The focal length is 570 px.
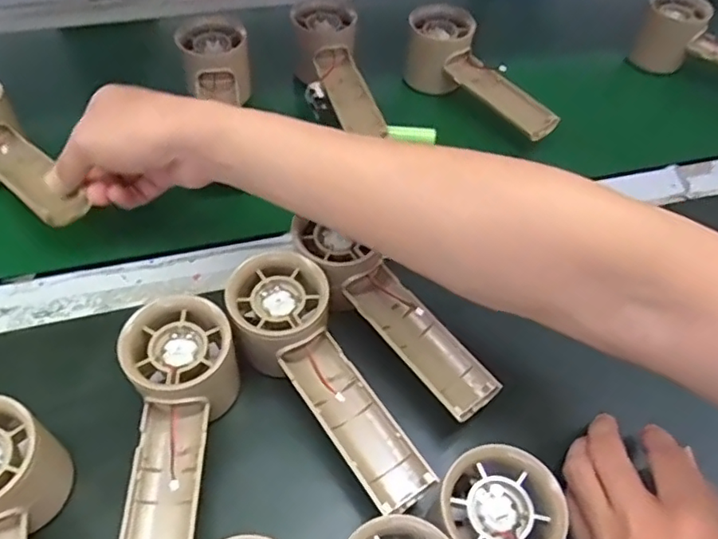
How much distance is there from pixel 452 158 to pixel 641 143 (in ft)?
1.598

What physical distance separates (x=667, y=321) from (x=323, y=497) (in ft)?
0.644

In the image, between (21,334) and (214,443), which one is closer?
(214,443)

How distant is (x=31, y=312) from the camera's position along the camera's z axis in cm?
36.3

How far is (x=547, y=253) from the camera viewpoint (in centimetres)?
25.2

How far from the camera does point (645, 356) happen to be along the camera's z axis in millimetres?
246

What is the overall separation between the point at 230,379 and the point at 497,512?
0.530 ft

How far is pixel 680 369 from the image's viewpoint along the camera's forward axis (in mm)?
235

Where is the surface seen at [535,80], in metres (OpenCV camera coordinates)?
(0.203, -0.216, 0.673)

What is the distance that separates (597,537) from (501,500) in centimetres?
5.0

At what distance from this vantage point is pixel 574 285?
0.826ft

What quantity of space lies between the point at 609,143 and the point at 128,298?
564mm

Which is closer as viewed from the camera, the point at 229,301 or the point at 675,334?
the point at 675,334

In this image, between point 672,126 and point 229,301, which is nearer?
point 229,301

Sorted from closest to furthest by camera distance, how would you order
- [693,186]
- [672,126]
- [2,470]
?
[2,470]
[693,186]
[672,126]

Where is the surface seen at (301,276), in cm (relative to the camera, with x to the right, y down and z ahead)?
(-3.4, 0.5, 33.8)

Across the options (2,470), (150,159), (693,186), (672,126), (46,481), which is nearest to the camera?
(2,470)

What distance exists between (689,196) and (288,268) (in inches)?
13.41

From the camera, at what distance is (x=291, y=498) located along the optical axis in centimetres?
30.8

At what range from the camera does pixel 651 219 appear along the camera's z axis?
0.794 ft

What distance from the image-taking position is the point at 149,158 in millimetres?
326

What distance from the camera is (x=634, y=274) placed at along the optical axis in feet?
0.771

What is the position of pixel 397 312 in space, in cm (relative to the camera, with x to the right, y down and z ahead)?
(2.3, 2.7, 35.0)
